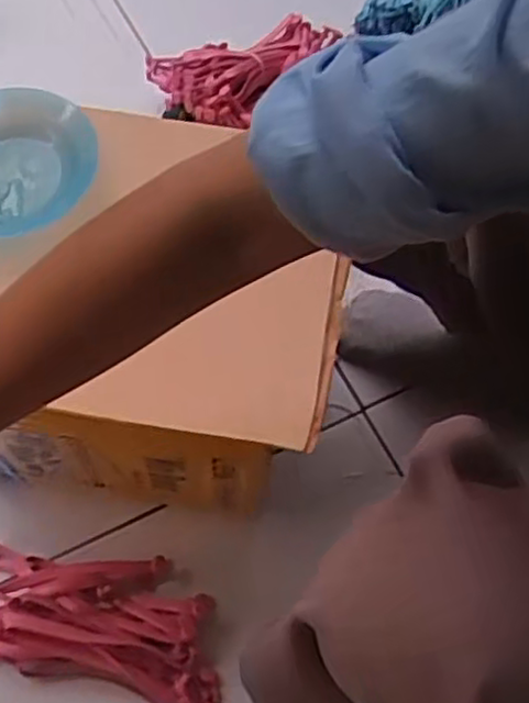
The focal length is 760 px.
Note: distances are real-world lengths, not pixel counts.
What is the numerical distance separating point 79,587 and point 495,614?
0.425 m

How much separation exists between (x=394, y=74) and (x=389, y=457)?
1.596 feet

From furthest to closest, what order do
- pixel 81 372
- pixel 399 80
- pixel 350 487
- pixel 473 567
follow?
pixel 350 487
pixel 81 372
pixel 473 567
pixel 399 80

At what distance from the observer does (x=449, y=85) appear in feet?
0.821

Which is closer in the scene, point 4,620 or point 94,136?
point 94,136

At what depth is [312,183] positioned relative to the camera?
0.905 ft

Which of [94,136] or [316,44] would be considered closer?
[94,136]

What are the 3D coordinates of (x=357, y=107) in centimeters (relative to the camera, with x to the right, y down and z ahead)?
(3.3, -8.6, 26.3)

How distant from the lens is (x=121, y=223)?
12.42 inches

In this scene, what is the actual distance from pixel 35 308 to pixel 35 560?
1.323 feet

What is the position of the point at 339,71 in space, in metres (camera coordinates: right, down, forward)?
(0.027, -0.100, 0.267)

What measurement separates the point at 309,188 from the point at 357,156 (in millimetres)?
22

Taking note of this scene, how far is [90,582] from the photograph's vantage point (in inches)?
24.87

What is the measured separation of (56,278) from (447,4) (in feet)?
2.438

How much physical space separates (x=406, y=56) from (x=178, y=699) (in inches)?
20.48

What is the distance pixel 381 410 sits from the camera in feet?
2.381

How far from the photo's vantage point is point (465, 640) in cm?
27.8

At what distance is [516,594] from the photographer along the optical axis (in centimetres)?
29.3

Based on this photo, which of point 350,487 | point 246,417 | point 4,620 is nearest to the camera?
point 246,417

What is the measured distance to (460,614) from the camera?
28.1 centimetres

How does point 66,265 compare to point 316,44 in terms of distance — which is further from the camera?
point 316,44

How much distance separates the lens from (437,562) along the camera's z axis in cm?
29.0

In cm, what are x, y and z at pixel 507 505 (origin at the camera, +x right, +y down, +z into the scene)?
(10.1, 6.4, 33.7)
